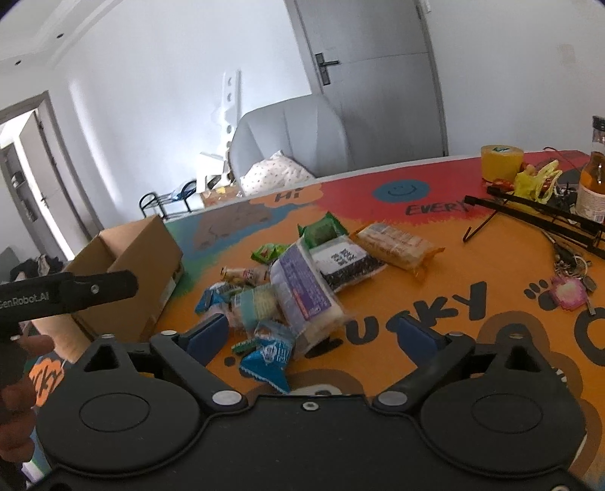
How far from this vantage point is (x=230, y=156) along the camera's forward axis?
107.5 cm

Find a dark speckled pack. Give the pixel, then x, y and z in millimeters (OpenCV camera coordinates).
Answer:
(342, 263), at (31, 14, 278)

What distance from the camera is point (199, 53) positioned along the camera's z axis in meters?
1.595

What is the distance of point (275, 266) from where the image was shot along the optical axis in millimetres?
296

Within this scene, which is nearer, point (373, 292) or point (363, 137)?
point (373, 292)

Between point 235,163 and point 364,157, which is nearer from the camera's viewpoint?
point 235,163

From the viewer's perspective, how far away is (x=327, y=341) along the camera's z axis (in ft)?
0.788

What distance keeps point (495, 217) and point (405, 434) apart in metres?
0.362

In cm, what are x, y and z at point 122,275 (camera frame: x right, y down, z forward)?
(-11.6, 1.6, 14.6)

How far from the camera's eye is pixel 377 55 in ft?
4.998

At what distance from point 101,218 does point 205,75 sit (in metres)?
1.860

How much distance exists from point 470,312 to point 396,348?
0.248 ft

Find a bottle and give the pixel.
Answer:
(596, 185)

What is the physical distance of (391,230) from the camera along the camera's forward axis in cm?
30.9

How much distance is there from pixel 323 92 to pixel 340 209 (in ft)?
5.332

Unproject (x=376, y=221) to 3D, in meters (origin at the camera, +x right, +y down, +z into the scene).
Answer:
(0.091, -0.039, 0.385)

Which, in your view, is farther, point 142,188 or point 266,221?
point 142,188

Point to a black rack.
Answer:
(545, 213)

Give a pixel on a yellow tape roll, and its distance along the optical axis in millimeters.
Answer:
(501, 161), 357 millimeters

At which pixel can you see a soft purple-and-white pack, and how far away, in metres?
(303, 291), 0.242 metres

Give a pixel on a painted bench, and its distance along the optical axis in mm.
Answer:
(473, 264), 262 mm

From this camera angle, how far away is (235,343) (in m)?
0.260

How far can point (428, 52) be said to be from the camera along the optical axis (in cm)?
144.1
